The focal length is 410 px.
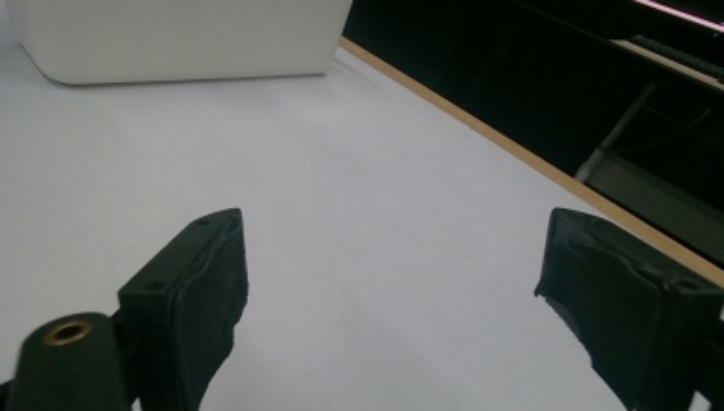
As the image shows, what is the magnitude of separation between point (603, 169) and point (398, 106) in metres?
1.493

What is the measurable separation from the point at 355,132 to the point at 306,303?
0.657 ft

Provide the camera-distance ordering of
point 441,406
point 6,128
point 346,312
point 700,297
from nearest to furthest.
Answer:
point 700,297 < point 441,406 < point 346,312 < point 6,128

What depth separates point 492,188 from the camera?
0.363 metres

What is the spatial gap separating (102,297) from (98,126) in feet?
0.461

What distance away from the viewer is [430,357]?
0.658 feet

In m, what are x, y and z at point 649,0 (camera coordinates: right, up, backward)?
(0.958, 0.681, -1.360)

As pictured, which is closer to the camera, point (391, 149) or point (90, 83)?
point (90, 83)

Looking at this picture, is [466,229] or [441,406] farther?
[466,229]

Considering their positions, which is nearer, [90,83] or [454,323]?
[454,323]

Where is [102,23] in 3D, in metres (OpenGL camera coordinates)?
(-0.173, 0.121, -0.267)

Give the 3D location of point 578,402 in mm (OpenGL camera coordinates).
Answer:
(110, -100, -207)

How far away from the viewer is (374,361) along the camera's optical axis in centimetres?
19.0

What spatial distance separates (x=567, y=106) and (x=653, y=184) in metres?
0.459

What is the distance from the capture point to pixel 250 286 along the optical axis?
201 mm

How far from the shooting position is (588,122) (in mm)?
1715

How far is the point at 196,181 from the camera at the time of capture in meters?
0.249

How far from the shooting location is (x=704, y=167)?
1589 millimetres

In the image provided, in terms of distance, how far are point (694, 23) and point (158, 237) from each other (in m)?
1.716

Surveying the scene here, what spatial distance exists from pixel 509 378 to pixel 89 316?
0.197 m

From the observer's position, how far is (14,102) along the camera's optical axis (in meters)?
0.254

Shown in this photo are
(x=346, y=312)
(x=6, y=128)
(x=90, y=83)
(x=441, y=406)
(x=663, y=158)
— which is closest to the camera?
(x=441, y=406)

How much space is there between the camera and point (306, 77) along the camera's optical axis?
0.431 meters
